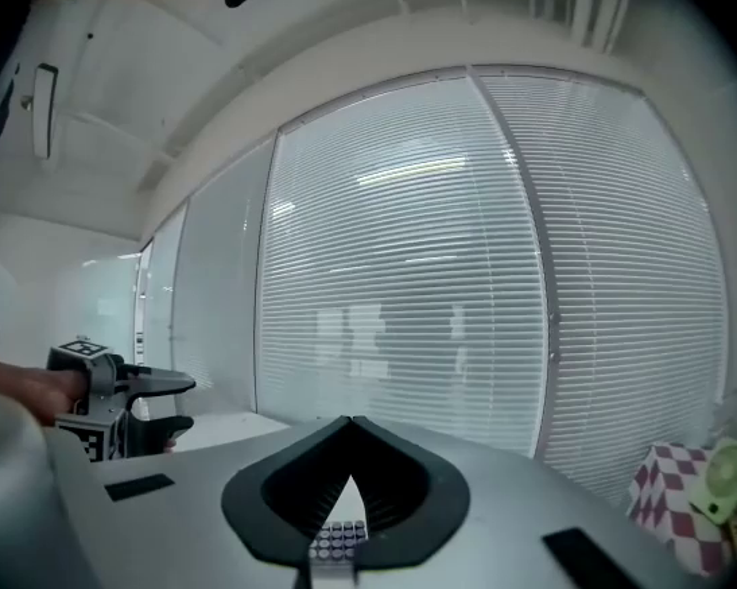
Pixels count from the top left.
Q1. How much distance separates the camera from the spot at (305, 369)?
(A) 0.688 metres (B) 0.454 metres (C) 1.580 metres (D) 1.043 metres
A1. (A)

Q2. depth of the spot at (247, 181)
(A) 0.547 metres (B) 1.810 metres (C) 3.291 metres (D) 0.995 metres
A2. (D)

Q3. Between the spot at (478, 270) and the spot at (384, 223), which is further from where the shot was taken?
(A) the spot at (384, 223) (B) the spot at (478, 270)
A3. (A)

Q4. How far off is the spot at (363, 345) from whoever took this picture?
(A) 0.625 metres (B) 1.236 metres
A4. (A)

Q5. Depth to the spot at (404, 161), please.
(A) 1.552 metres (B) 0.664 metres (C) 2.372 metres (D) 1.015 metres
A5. (B)

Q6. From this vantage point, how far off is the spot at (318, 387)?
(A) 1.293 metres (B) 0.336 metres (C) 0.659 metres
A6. (C)

